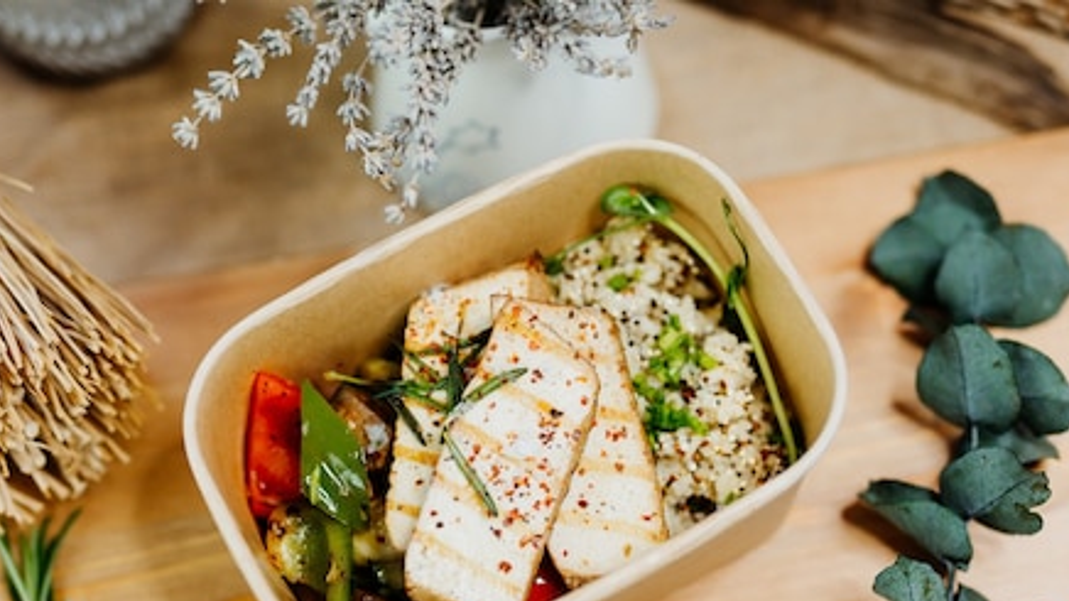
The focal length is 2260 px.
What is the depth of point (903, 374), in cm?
69.0
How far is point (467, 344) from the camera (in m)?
0.640
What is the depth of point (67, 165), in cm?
74.4
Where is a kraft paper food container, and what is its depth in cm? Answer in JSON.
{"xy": [376, 322], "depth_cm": 65.0}
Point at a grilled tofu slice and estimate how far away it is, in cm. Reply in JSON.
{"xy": [501, 474], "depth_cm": 60.8}
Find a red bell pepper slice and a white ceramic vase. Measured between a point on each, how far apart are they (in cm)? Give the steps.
Red bell pepper slice: pixel (273, 445), depth ≈ 63.4 cm
White ceramic vase: pixel (523, 114), depth ≈ 65.9 cm
Gap in the image plane ≈ 12.0 cm
Depth gap = 65.9 - 63.4 = 2.5 cm
Straight-line distance = √(gap in the image plane² + depth gap²) = √(12.0² + 2.5²) = 12.3 cm
